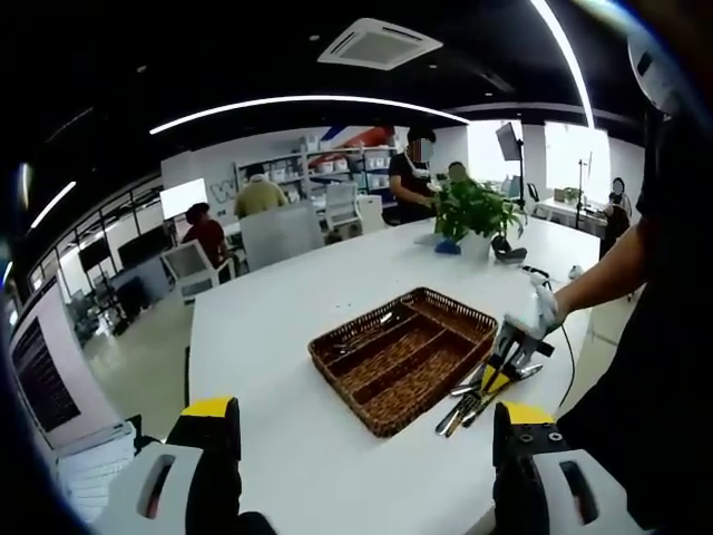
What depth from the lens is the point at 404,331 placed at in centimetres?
54.5

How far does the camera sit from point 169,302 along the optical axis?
276.8 cm

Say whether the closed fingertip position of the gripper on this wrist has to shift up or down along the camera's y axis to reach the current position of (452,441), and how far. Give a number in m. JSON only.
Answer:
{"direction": "down", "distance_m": 0.193}

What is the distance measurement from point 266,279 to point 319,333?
52.0cm

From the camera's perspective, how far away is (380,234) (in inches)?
52.79

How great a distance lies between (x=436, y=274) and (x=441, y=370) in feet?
1.464

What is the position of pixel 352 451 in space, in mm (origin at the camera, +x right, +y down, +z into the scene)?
(-29, 259, 314)

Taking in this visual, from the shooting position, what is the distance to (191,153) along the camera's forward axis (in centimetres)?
338.3

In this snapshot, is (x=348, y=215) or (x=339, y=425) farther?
(x=348, y=215)

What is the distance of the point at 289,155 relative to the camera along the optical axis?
4.333m

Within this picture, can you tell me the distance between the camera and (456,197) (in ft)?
2.680

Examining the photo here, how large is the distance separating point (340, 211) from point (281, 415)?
278.2cm

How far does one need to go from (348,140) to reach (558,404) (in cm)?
601.9

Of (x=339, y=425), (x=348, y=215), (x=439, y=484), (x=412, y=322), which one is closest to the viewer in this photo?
(x=439, y=484)

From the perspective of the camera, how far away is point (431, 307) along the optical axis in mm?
635

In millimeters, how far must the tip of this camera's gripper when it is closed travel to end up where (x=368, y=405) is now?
309

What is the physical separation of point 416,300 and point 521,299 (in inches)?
13.26

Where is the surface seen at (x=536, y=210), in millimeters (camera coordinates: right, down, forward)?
(2383, -1154, 2625)

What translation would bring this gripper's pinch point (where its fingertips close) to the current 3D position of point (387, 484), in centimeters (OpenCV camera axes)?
(2.7, 23.3, 13.4)

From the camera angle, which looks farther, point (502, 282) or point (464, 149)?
point (464, 149)

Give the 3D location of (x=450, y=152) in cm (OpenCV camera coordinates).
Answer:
(215.1, -370.9, 527.2)

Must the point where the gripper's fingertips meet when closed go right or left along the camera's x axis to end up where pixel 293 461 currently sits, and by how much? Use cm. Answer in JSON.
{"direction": "left", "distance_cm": 12.3}

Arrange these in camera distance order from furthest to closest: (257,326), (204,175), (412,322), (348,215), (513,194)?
(204,175)
(348,215)
(513,194)
(257,326)
(412,322)

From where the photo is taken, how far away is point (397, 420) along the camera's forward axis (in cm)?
32.3

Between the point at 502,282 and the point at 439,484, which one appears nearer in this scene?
the point at 439,484

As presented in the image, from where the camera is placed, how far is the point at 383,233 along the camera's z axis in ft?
4.437

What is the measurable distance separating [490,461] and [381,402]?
0.732ft
